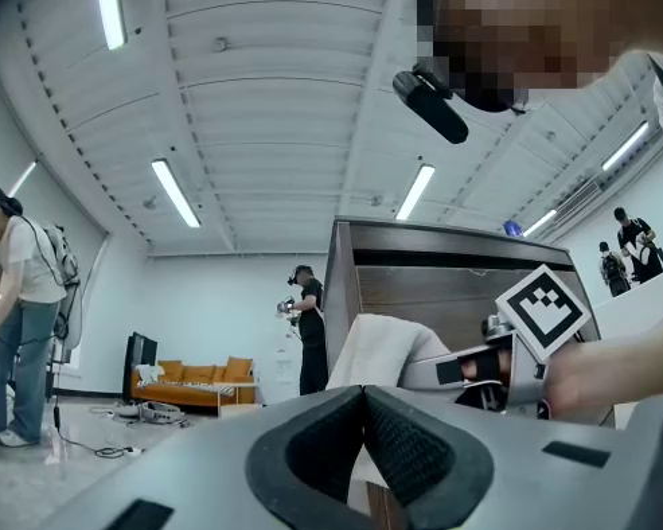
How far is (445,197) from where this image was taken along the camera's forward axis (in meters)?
3.11

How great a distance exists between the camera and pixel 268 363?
9.846 ft

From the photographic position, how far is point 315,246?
4.07 meters

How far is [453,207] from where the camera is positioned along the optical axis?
10.063 feet

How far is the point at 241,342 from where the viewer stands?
10.355 ft

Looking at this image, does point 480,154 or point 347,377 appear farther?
point 480,154

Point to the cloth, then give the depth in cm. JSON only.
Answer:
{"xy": [381, 350], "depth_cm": 16.9}

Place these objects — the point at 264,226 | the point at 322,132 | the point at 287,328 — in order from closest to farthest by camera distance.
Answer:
1. the point at 322,132
2. the point at 287,328
3. the point at 264,226

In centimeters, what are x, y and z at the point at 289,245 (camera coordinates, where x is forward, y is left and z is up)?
(402.8, 82.4, 38.9)

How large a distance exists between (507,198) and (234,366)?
5671 mm

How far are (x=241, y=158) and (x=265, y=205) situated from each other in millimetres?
875

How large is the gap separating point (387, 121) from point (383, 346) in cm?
269.5

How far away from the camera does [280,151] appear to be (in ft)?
7.97

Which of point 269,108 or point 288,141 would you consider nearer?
point 269,108

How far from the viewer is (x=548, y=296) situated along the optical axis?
0.375 feet

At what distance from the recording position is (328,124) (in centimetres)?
216.1

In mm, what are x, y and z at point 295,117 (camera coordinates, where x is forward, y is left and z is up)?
(2067, 443, 1662)

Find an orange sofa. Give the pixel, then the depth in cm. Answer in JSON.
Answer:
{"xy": [191, 378], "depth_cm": 255.1}

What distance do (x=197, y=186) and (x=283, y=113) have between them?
145.6 centimetres

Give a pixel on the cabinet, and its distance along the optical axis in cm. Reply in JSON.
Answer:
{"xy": [441, 281], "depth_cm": 31.0}
